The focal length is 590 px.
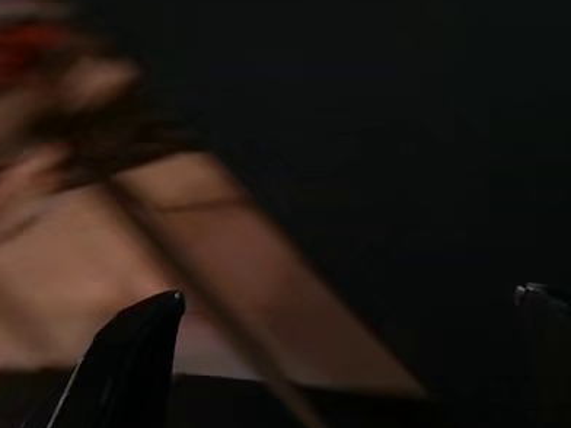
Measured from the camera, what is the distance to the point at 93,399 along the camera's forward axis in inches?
2.99

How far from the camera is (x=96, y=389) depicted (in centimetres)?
7.8

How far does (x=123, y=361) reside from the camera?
8.2 centimetres

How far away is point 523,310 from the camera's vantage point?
0.108m

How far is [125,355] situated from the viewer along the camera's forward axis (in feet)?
0.273
